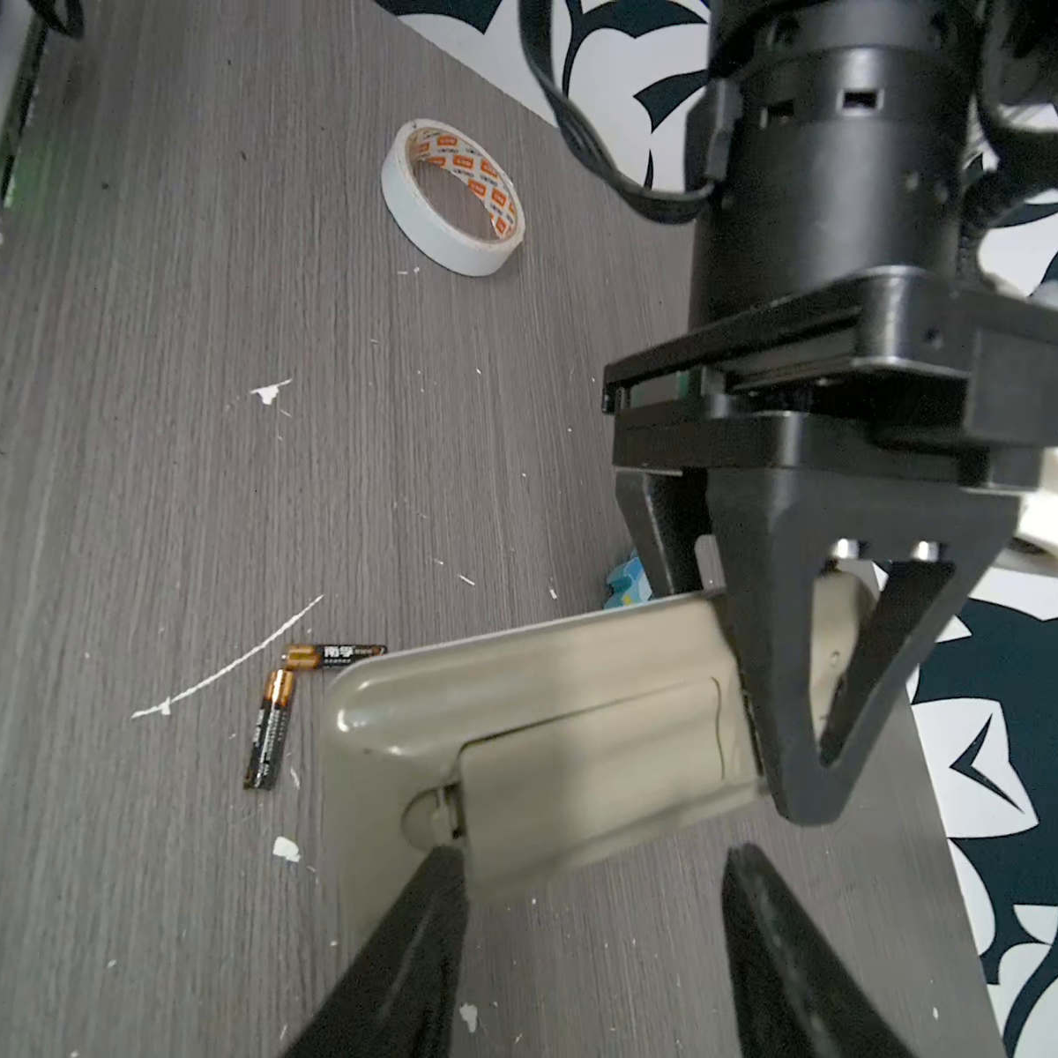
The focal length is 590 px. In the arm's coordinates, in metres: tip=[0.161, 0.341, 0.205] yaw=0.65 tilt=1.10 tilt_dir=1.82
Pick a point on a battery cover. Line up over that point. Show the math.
Battery cover: pixel (598, 741)
Where the gripper would land: (517, 875)
Offset right in the picture ~ 0.008 m
Offset up in the picture ~ 0.022 m
Picture right, in the arm's axes = (cos(yaw), sin(yaw)) = (cos(0.65), sin(0.65)) = (0.796, 0.605)
Picture up, in the arm's axes = (-sin(yaw), cos(yaw)) = (-0.605, 0.796)
Move = offset right * picture right + offset up * picture up = 0.008 * (0.796, 0.605) + 0.022 * (-0.605, 0.796) = (-0.007, 0.022) m
Goal = tip + move = (0.161, 0.341) + (-0.007, 0.022) = (0.154, 0.363) m
Distance to move = sqrt((-0.007)**2 + 0.022**2) = 0.023 m
Lined up to begin with (within 0.02 m)? 0.023 >= 0.02, so no
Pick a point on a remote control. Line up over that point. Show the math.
Remote control: pixel (431, 696)
Where the gripper would land: (517, 875)
Offset right in the picture ~ -0.023 m
Offset up in the picture ~ 0.028 m
Picture right, in the arm's axes = (cos(yaw), sin(yaw)) = (cos(0.65), sin(0.65)) = (0.796, 0.605)
Picture up, in the arm's axes = (-sin(yaw), cos(yaw)) = (-0.605, 0.796)
Move = offset right * picture right + offset up * picture up = -0.023 * (0.796, 0.605) + 0.028 * (-0.605, 0.796) = (-0.035, 0.008) m
Goal = tip + move = (0.161, 0.341) + (-0.035, 0.008) = (0.126, 0.349) m
Distance to move = sqrt((-0.035)**2 + 0.008**2) = 0.036 m
Lined up to begin with (within 0.02 m)? 0.036 >= 0.02, so no
